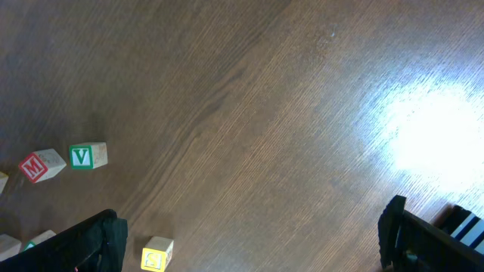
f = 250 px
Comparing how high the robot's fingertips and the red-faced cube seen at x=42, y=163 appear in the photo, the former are lower.
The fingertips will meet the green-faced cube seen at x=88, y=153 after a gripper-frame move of 190 millimeters left, 76 millimeters down and 193 millimeters forward.
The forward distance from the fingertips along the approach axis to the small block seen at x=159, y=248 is 155 millimeters.
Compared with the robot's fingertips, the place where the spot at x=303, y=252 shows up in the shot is lower.
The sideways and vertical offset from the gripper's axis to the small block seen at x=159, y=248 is 106 millimeters left and 194 millimeters down.
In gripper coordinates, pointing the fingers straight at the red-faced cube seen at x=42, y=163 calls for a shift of 252 millimeters left and 90 millimeters down.
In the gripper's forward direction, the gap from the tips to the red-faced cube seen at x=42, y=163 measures 193 millimeters.
